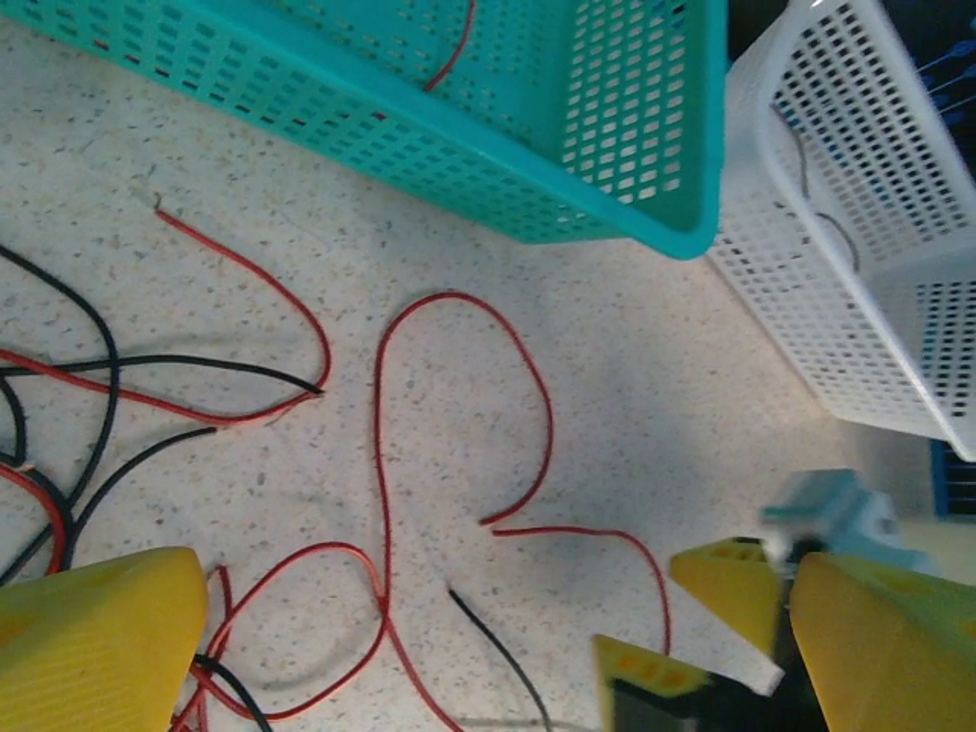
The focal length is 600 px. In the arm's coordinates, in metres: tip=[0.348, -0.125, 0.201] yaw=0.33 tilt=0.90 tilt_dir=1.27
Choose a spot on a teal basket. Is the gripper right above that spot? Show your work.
Teal basket: pixel (571, 128)
Going straight down, the gripper lands at: (225, 524)
Error right in the image ≈ 0.175 m
Error up in the image ≈ 0.236 m
Image right, in the arm's axes = (cos(yaw), sin(yaw)) = (cos(0.33), sin(0.33)) = (0.946, 0.324)
Image up, in the arm's axes = (-sin(yaw), cos(yaw)) = (-0.324, 0.946)
Move = error right × image right + error up × image up = 0.175 × (0.946, 0.324) + 0.236 × (-0.324, 0.946) = (0.089, 0.280) m
Goal = tip + move = (0.348, -0.125) + (0.089, 0.280) = (0.437, 0.155) m
Distance to move = √(0.089² + 0.280²) = 0.294 m
Lined up (within 0.02 m)? 0.294 ≥ 0.02, so no
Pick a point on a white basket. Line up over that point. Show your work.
White basket: pixel (834, 288)
Going straight down, the gripper lands at: (225, 524)
Error right in the image ≈ 0.344 m
Error up in the image ≈ 0.146 m
Image right, in the arm's axes = (cos(yaw), sin(yaw)) = (cos(0.33), sin(0.33)) = (0.946, 0.324)
Image up, in the arm's axes = (-sin(yaw), cos(yaw)) = (-0.324, 0.946)
Move = error right × image right + error up × image up = 0.344 × (0.946, 0.324) + 0.146 × (-0.324, 0.946) = (0.278, 0.250) m
Goal = tip + move = (0.348, -0.125) + (0.278, 0.250) = (0.626, 0.125) m
Distance to move = √(0.278² + 0.250²) = 0.374 m
Lined up before the move (within 0.02 m)? 0.374 ≥ 0.02, so no
